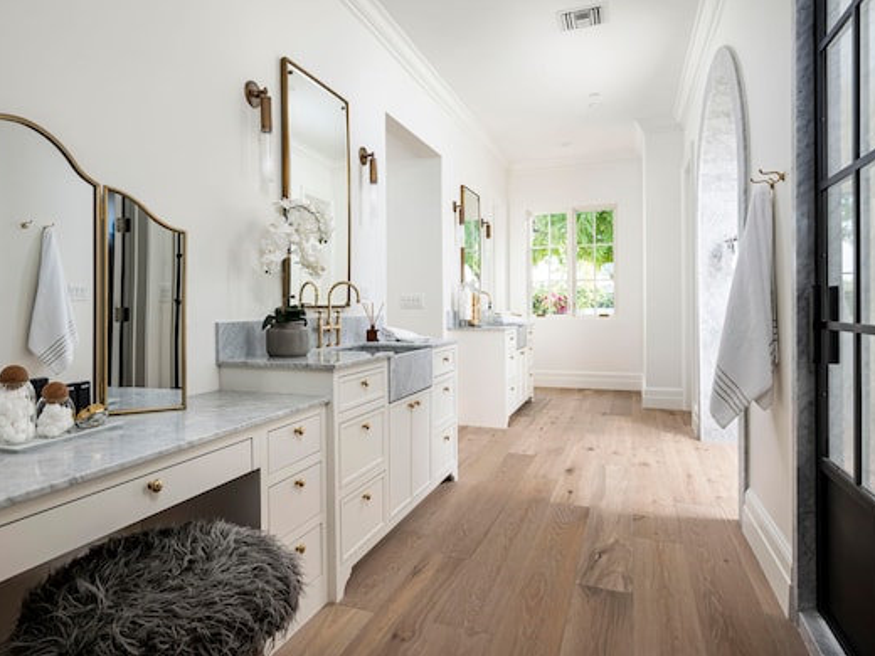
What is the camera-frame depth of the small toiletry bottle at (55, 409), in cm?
150.2
